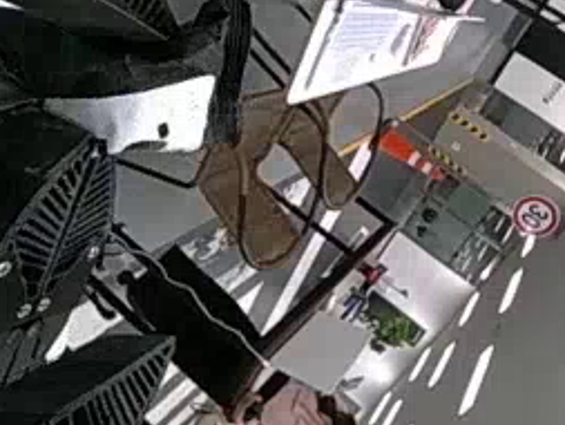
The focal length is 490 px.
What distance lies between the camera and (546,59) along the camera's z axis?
7674mm

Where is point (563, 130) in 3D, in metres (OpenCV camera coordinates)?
(5.001, -1.449, 7.905)

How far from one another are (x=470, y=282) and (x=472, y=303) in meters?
0.432

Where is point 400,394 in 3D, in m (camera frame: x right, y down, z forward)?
(2.297, 3.521, 9.199)

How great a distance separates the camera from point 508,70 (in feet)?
26.340

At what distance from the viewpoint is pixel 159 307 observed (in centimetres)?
181.2

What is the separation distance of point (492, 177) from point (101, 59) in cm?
805.5

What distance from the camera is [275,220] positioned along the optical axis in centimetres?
186.0

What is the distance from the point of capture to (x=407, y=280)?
28.828 feet

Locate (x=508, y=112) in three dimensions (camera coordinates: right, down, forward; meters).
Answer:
(4.104, -1.812, 8.241)

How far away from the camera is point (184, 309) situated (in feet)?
5.754

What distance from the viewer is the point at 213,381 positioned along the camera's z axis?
1.727 metres

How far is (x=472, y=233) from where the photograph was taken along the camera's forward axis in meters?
8.647

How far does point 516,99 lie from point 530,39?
1052 mm

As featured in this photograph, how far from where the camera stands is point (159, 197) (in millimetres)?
2431
